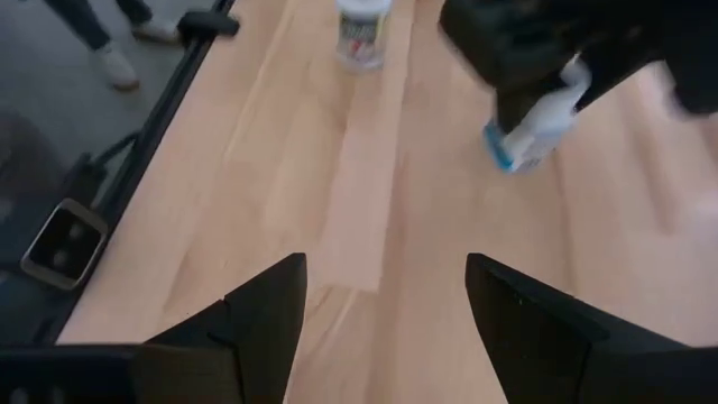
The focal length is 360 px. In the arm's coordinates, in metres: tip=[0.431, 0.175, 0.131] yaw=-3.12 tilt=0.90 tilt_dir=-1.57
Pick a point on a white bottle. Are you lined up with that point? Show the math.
White bottle: pixel (360, 49)
Where the gripper would land if lowered vertically: (367, 348)
Error right in the picture ≈ -0.005 m
Error up in the picture ≈ 0.247 m
Picture right, in the arm's axes = (cos(yaw), sin(yaw)) = (cos(-3.12), sin(-3.12)) = (-1.000, -0.022)
Picture up, in the arm's axes = (-sin(yaw), cos(yaw)) = (0.022, -1.000)
Move = error right · picture right + error up · picture up = -0.005 · (-1.000, -0.022) + 0.247 · (0.022, -1.000) = (0.010, -0.247) m
Goal = tip + move = (0.431, 0.175) + (0.010, -0.247) = (0.441, -0.072) m
Distance to move = √(0.010² + (-0.247)²) = 0.247 m
Lined up (within 0.02 m)? 0.247 ≥ 0.02, so no
